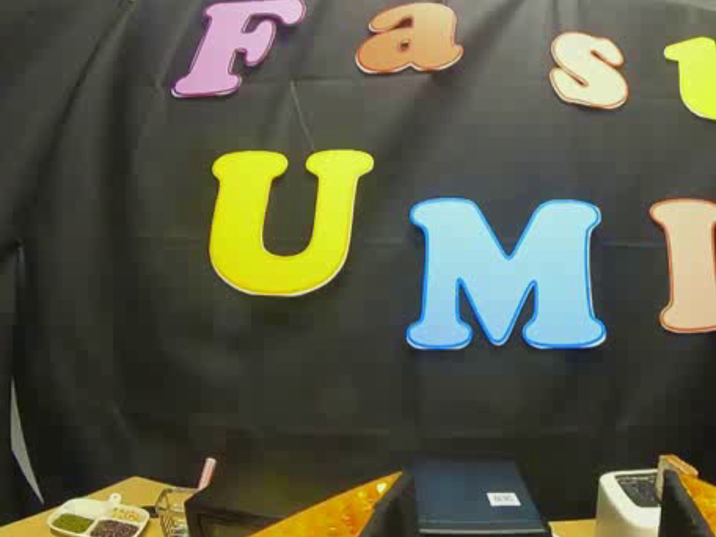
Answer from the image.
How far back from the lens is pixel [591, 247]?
82.5 cm.
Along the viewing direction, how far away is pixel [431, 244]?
The camera is 88.5 cm from pixel [431, 244].
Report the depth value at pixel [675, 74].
It's about 86.5 cm away.
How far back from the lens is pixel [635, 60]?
That's 89.3 cm.
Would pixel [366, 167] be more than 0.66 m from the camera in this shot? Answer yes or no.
yes
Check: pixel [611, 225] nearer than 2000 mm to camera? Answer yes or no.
yes
